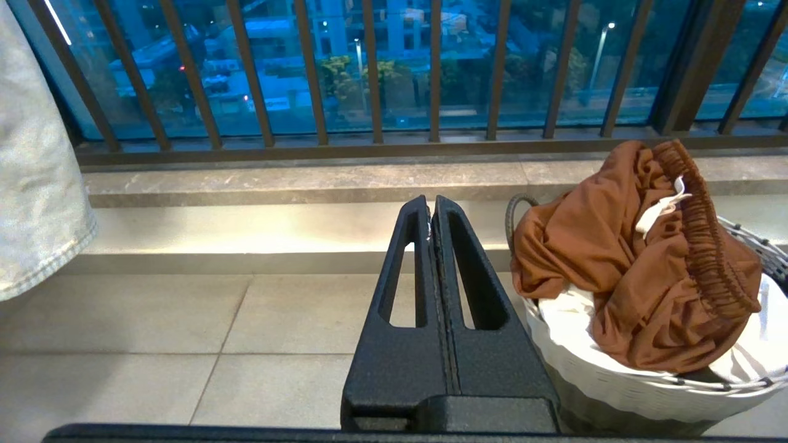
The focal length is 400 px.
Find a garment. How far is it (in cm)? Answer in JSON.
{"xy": [615, 264], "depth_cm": 48.9}
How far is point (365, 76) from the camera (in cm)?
86.0
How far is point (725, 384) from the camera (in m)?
0.426
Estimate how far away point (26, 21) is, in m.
0.817
